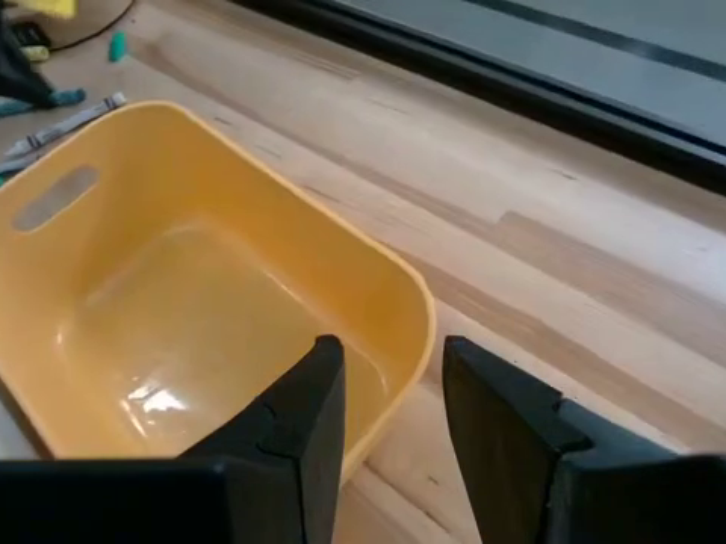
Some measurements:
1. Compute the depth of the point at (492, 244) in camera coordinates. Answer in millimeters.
274 millimeters
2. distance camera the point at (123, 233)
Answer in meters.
0.277 meters
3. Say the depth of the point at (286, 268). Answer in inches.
10.4 inches
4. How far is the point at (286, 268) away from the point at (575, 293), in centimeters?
15.2 centimeters
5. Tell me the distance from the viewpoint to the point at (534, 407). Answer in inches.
2.8 inches
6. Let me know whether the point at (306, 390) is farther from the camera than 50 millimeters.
yep
